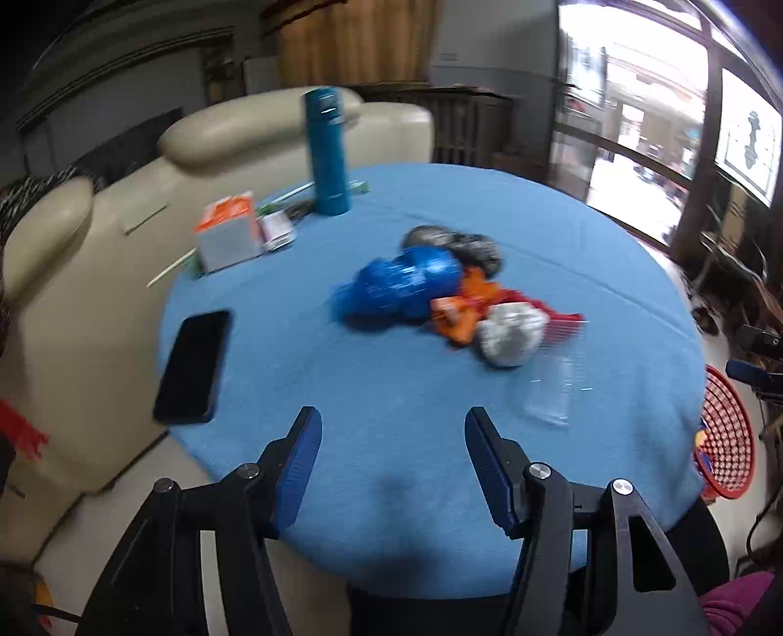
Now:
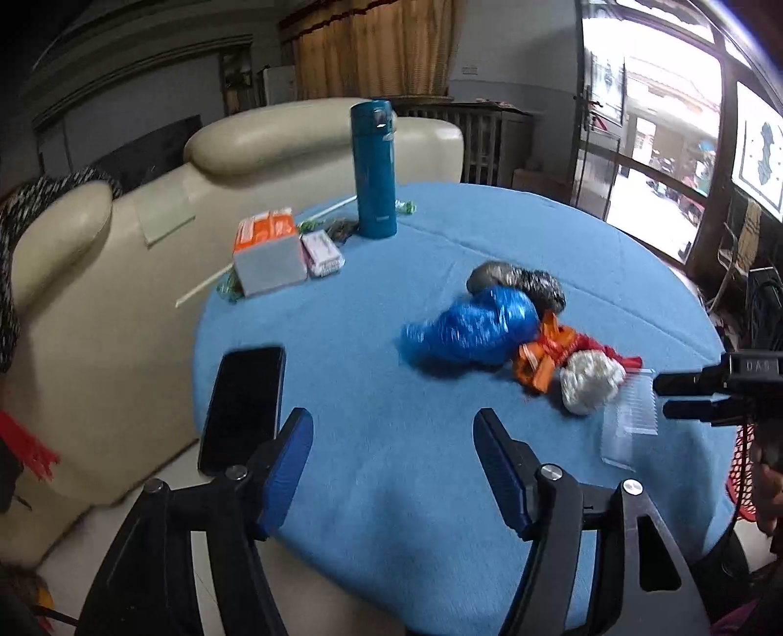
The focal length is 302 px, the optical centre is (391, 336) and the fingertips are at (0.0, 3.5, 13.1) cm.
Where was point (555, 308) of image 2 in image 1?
[488, 268]
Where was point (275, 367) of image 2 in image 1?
[223, 329]
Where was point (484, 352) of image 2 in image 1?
[404, 305]
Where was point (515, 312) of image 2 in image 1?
[434, 267]
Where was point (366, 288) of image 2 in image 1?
[313, 259]
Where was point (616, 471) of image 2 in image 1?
[548, 425]
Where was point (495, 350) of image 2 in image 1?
[415, 303]
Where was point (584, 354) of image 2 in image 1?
[507, 306]
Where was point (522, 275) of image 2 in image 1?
[453, 237]
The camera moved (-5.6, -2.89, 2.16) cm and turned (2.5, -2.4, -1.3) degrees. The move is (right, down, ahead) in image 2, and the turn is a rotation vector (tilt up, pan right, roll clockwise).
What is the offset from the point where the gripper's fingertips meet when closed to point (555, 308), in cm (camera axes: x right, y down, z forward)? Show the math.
Match in image 1: (488, 268)
Lens distortion: too large to triangulate
Estimated depth ≈ 30.2 cm
Right of the camera ≈ 18.4 cm
Down from the camera ≈ -3.1 cm
Offset = (right, down, depth) − fingertips = (18.4, -3.1, 30.2) − (0.0, 3.5, 13.1) = (18.4, -6.6, 17.1) cm
Between the fingers? no
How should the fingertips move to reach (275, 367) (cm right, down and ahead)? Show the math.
Match in image 1: (223, 329)
Lens distortion: too large to triangulate
Estimated depth ≈ 27.2 cm
Right of the camera ≈ -11.0 cm
Down from the camera ≈ 3.0 cm
Offset = (right, down, depth) − fingertips = (-11.0, 3.0, 27.2) − (0.0, 3.5, 13.1) = (-11.0, -0.5, 14.1) cm
Between the fingers? no
